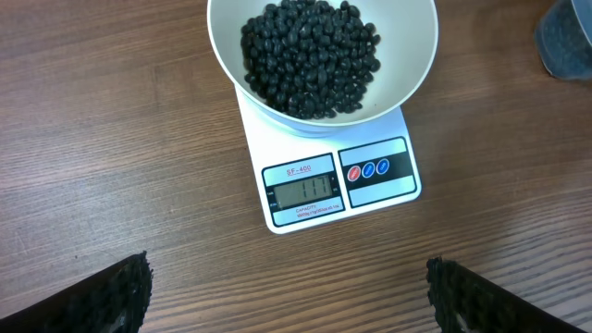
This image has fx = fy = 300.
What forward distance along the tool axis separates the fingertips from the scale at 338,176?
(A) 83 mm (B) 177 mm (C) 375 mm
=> B
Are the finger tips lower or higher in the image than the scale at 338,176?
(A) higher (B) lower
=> B
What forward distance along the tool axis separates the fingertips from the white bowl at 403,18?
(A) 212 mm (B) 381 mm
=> A
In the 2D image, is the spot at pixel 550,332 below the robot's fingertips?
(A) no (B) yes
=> B
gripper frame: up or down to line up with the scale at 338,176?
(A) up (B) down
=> B
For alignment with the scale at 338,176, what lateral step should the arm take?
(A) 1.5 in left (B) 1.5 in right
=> B
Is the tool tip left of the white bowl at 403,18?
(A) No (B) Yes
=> B
